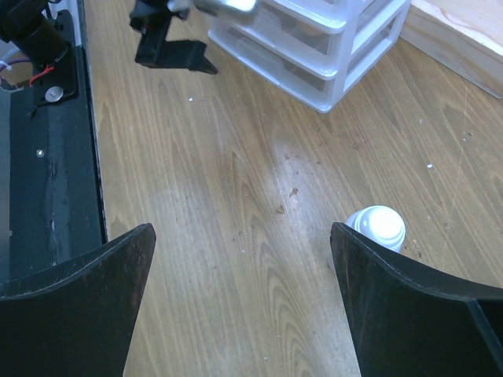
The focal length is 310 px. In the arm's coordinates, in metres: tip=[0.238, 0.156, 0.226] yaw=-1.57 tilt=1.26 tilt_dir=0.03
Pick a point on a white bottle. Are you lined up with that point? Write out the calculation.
White bottle: at (380, 223)
Spot straight below the gripper: (268, 278)
Offset right in the image ≈ 0.084 m
Offset up in the image ≈ 0.016 m
Image right, in the arm's axes = (cos(yaw), sin(yaw)) = (cos(-1.57), sin(-1.57)) = (0.001, -1.000)
Image up, in the arm's axes = (-sin(yaw), cos(yaw)) = (1.000, 0.001)
Move = offset right · image right + offset up · image up = 0.084 · (0.001, -1.000) + 0.016 · (1.000, 0.001) = (0.016, -0.084) m
Goal = tip + move = (0.238, 0.156) + (0.016, -0.084) = (0.254, 0.072) m
Distance to move = √(0.016² + (-0.084)²) = 0.086 m
Lined up (within 0.02 m)? 0.086 ≥ 0.02, so no
